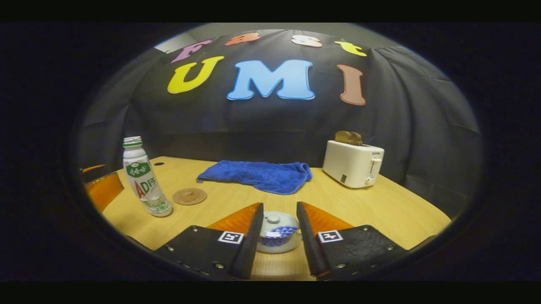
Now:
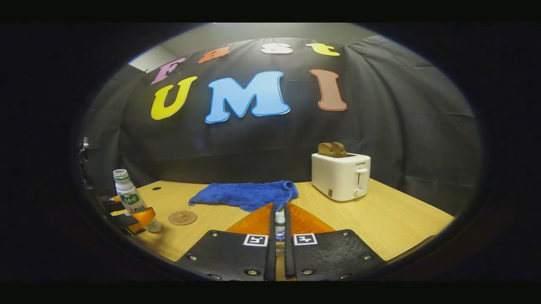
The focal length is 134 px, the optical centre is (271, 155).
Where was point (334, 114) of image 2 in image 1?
[353, 108]
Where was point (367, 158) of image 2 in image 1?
[381, 150]
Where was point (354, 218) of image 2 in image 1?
[366, 204]
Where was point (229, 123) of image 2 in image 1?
[251, 101]
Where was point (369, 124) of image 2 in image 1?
[382, 123]
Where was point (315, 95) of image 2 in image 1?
[339, 87]
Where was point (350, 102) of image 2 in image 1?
[369, 99]
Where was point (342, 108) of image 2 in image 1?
[361, 103]
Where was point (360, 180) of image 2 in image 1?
[373, 169]
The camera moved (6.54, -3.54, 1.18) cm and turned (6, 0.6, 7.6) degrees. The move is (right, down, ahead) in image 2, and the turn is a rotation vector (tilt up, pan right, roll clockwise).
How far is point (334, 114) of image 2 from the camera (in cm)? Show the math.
Match in image 1: (353, 108)
Lens distortion: too large to triangulate
Estimated depth ~ 54.4 cm
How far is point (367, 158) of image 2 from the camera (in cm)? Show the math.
Match in image 1: (381, 150)
Lens distortion: too large to triangulate
Estimated depth ~ 30.1 cm
